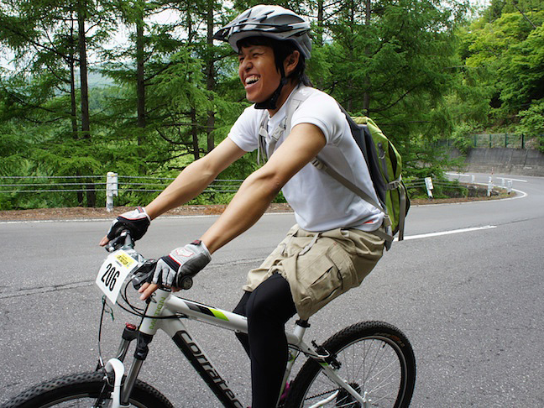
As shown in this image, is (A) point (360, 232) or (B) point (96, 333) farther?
(B) point (96, 333)

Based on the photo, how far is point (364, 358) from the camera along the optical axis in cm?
242

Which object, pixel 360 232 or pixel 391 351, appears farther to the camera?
pixel 391 351

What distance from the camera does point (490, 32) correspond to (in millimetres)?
55715

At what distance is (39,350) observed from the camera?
10.5 feet

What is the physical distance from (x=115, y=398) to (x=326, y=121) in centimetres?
131

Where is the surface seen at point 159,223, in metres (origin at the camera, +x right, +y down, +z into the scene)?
(-2.40, 0.42, 9.09)

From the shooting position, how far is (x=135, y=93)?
16643 millimetres

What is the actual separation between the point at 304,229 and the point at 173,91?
466 inches

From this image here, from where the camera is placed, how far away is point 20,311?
389 cm

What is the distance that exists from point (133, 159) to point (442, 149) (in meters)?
14.9

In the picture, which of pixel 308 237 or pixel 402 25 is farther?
pixel 402 25

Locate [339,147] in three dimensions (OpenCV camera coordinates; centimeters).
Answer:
(29, -24, 183)

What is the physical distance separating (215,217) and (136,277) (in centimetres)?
902

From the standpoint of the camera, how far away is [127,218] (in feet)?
6.17

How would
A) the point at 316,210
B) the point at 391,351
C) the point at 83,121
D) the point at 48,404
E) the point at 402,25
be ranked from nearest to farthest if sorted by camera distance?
the point at 48,404
the point at 316,210
the point at 391,351
the point at 83,121
the point at 402,25

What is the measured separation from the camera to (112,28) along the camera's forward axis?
13671 mm

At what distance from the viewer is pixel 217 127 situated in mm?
15512

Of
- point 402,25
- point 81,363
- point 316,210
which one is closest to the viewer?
point 316,210

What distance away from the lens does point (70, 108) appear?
1547 cm

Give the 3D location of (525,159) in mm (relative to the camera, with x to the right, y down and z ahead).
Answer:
(22848, -4043, 39053)

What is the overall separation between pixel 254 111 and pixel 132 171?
39.9 feet

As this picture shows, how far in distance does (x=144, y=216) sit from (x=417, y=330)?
9.97ft
